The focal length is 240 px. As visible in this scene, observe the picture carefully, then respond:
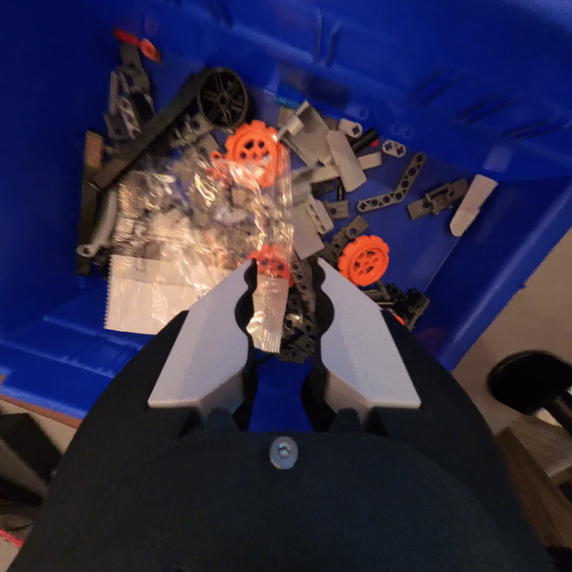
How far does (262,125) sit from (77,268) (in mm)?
167

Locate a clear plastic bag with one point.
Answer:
(201, 210)

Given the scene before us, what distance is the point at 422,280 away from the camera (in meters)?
0.190

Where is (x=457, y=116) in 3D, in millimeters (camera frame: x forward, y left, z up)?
(111, -79, 78)

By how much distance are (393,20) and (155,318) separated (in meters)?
0.195

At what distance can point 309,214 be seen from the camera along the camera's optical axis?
0.161 meters

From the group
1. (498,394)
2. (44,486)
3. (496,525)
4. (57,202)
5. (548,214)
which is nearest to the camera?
(496,525)

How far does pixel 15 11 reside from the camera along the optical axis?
0.106 m

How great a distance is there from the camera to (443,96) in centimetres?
10.2

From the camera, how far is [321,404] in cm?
17.3

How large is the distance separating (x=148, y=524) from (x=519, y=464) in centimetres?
59.2

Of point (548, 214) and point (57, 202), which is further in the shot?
point (57, 202)

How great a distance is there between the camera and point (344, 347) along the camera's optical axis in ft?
0.254

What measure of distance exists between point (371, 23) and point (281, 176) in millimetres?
82

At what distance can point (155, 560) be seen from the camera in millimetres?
37

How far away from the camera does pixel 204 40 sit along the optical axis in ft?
0.410

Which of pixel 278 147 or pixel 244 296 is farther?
pixel 278 147

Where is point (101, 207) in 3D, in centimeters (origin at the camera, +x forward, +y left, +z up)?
(16.9, 13.0, 5.5)
